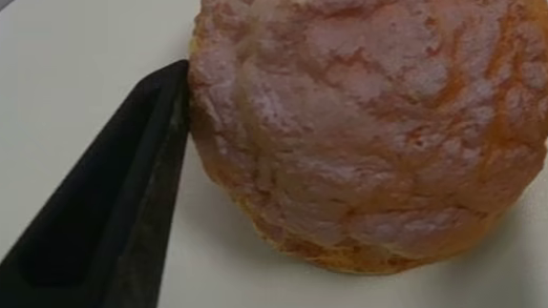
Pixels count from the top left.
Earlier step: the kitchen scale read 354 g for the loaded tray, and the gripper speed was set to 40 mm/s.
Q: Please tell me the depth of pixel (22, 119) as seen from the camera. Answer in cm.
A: 18.3 cm
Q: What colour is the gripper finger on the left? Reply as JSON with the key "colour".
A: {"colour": "black"}
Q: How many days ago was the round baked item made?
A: Can't tell from the photo.
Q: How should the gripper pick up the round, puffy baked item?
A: Grip it gently from the sides with light force so its crust isn't crushed.
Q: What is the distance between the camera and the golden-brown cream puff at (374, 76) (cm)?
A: 9.9 cm
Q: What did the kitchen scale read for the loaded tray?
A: 354 g
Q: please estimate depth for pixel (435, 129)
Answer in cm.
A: 10.0 cm
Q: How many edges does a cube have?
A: 12 edges
